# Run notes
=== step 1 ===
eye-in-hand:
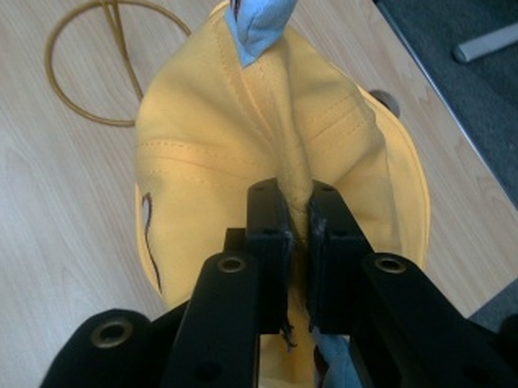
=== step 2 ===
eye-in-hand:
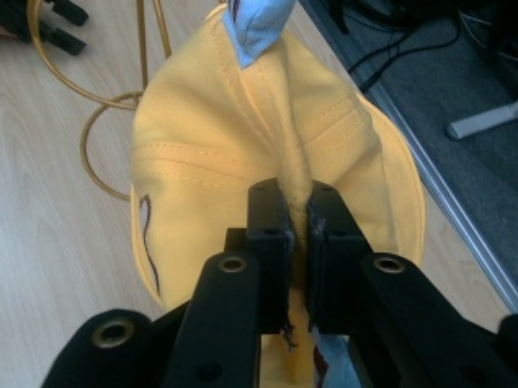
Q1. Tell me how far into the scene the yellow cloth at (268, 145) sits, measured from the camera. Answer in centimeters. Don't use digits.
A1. Twelve centimetres

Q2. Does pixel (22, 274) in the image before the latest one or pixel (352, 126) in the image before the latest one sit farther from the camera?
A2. Pixel (22, 274) in the image before the latest one

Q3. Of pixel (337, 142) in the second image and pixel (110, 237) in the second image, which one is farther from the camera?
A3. Pixel (110, 237) in the second image

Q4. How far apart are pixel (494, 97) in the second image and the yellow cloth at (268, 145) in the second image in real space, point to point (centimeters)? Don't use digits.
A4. One hundred eighty-one centimetres

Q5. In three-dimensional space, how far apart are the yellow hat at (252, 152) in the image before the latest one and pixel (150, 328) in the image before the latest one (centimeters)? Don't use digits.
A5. Eight centimetres

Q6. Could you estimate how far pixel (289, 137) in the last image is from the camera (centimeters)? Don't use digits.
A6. Ten centimetres

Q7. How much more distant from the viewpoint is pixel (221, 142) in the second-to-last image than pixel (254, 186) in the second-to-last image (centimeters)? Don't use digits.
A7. Two centimetres

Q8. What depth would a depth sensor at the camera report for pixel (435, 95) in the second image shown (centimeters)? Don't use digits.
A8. One hundred forty-eight centimetres

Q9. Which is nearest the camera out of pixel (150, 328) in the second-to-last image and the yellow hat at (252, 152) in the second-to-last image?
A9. Pixel (150, 328) in the second-to-last image

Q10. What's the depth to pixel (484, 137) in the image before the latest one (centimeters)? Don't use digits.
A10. One hundred twenty-four centimetres

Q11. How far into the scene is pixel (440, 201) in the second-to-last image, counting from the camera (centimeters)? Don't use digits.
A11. Forty-two centimetres

